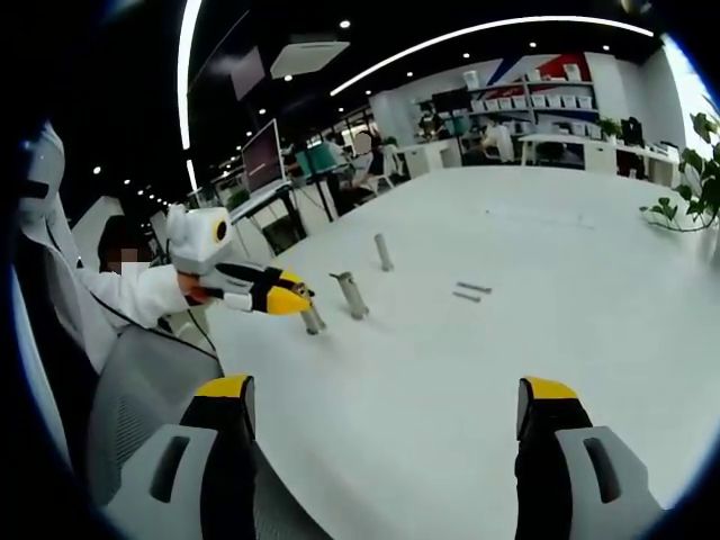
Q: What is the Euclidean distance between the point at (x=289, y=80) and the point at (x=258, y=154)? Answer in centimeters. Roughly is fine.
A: Best guess: 384 cm.
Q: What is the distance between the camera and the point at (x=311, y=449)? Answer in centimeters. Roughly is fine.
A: 17 cm or so.
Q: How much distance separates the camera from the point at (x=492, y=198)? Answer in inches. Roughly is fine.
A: The camera is 22 in from the point at (x=492, y=198).
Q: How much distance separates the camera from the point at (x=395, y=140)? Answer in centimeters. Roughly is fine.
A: Maybe 406 cm.
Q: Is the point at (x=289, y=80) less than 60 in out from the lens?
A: No.
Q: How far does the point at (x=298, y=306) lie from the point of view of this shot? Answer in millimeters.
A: I'd say 250 mm.
